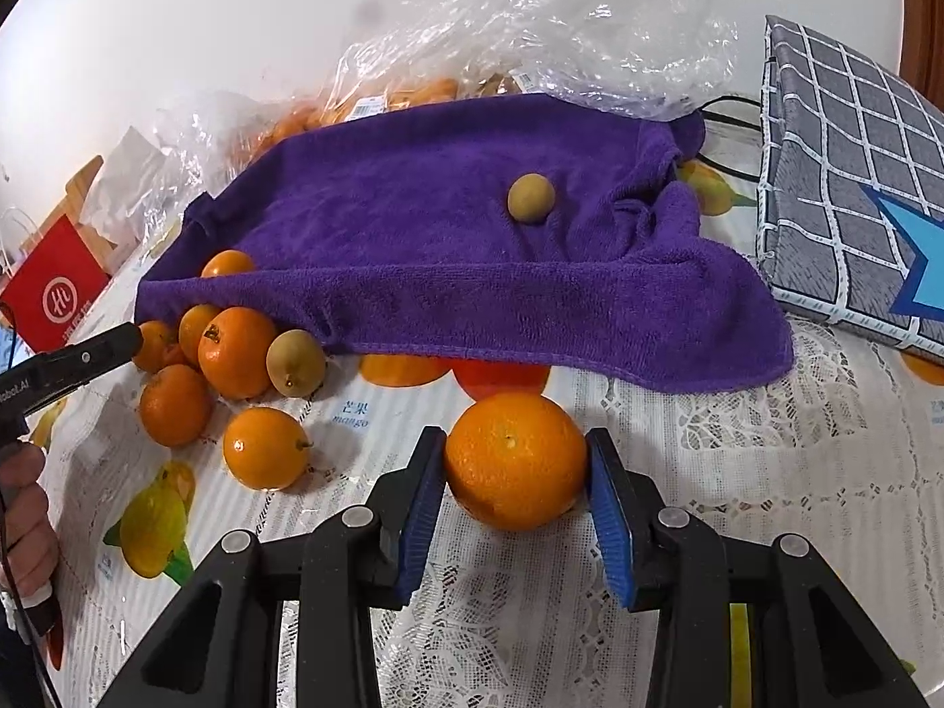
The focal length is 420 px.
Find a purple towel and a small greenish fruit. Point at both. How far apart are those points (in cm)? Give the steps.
Purple towel: at (454, 239), depth ≈ 21.1 cm
Small greenish fruit: at (531, 198), depth ≈ 19.7 cm
Gap across the image ≈ 4.3 cm
Depth gap = 21.1 − 19.7 = 1.4 cm
Straight-line distance = √(gap across the image² + depth gap²) = √(4.3² + 1.4²) = 4.5 cm
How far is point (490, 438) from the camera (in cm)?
10.6
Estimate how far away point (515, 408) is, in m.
0.112
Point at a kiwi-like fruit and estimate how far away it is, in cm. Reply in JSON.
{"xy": [296, 361], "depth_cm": 15.0}
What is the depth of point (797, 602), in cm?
4.7
